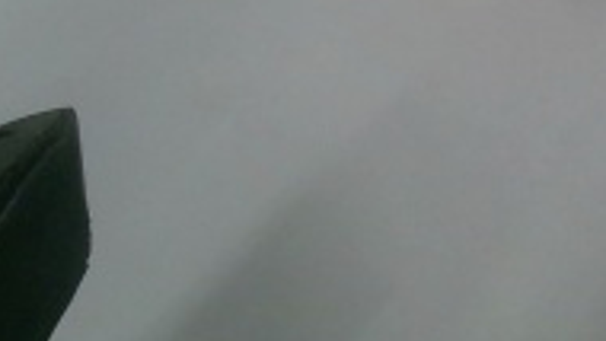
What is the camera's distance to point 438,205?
160 mm

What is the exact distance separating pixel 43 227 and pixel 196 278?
0.243 feet

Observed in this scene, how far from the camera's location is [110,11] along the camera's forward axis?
0.177m

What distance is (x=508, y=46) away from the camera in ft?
0.604

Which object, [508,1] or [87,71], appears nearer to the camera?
[87,71]

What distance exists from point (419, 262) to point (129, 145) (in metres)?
0.071

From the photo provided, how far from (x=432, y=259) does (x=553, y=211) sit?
0.107 feet

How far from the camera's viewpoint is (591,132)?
174 millimetres

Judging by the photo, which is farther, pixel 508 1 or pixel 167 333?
pixel 508 1

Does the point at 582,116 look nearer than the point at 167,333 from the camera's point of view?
No

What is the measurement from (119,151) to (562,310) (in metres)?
0.104

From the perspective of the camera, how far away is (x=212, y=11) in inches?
7.10

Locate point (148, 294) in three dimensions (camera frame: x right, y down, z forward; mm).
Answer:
(-32, 25, 145)

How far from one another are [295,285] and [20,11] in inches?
3.92

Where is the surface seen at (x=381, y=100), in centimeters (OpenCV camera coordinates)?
(1.9, -1.8, 17.2)

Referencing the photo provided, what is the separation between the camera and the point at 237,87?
0.170 meters

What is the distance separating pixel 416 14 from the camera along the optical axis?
0.187 metres

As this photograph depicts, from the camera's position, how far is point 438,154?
16.7 cm

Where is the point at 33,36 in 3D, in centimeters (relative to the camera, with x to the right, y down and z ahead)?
(-6.8, -3.4, 17.1)

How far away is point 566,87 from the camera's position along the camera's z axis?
179mm

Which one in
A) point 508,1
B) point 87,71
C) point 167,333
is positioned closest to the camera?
point 167,333

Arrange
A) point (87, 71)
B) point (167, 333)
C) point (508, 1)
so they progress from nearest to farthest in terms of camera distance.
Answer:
point (167, 333) → point (87, 71) → point (508, 1)
